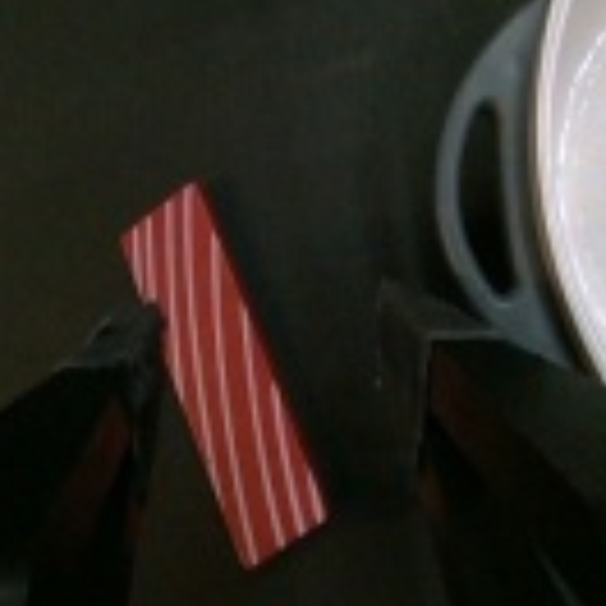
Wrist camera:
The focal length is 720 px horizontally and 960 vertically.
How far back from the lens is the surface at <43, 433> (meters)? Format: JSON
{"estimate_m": 0.093}

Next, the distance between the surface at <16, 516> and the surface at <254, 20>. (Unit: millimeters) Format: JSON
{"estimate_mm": 139}

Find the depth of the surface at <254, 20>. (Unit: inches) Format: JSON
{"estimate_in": 7.6}

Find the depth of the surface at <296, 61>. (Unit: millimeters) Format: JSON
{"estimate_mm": 190}

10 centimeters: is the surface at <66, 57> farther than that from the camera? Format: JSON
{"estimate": true}

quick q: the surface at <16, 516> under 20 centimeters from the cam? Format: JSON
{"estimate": true}

